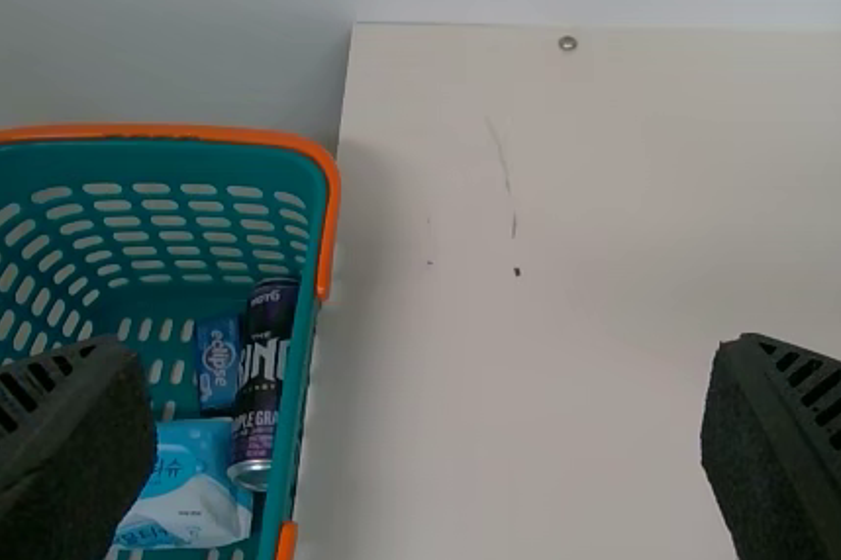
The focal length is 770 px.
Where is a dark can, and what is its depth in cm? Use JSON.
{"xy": [271, 302], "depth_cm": 58.4}
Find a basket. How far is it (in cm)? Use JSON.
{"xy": [26, 241], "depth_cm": 53.9}
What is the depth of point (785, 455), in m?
0.09
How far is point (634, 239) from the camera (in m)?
0.52
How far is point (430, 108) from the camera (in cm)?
56.7
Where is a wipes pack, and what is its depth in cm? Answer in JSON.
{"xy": [189, 508], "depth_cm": 52.3}
